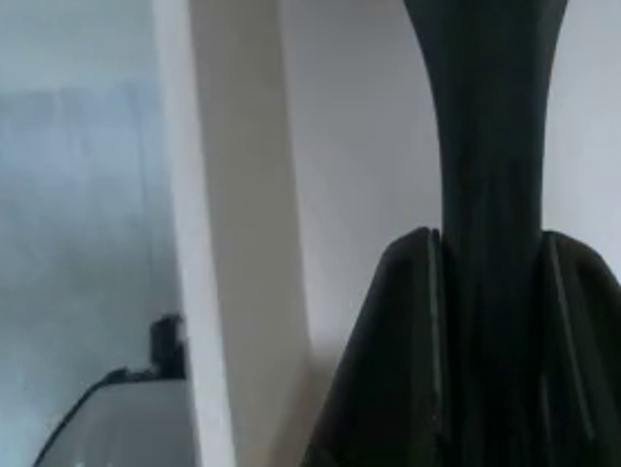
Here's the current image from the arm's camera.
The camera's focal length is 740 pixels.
Prompt: What's the distance to the spot at pixel (x=158, y=436) from the camera position?
Response: About 70.8 cm

Prompt: What is the true 3D distance from the spot at pixel (x=198, y=306) to the spot at pixel (x=191, y=113)?
Response: About 9.4 cm

Prompt: Can you tell how far the spot at pixel (x=393, y=30) is from the camera?
Response: About 47.7 cm

Prompt: Tell me the distance from the camera to the spot at pixel (x=261, y=3).
Response: About 45.6 cm

Prompt: How far away does the spot at pixel (x=191, y=113) sit from the point where this was shot?
Response: About 37.5 cm

Prompt: From this vantage point, how far off is the spot at pixel (x=117, y=268)?
Response: About 95.5 cm

Prompt: Estimate, in the real 3D scene, the distance from the spot at pixel (x=184, y=171) to the spot at pixel (x=117, y=268).
Response: About 61.1 cm

